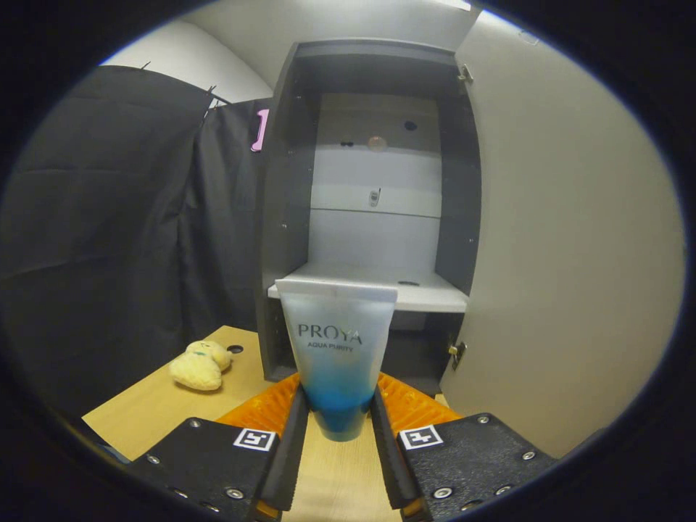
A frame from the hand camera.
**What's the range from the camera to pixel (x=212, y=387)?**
40.2cm

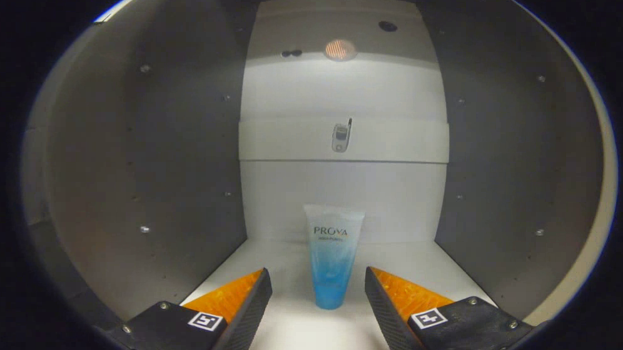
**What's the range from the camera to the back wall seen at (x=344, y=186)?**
30.5cm

